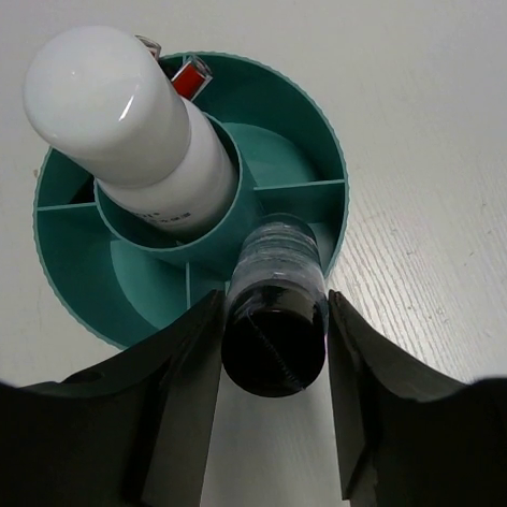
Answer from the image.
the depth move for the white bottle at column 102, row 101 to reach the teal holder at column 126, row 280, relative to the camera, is farther
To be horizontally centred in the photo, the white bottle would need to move right.
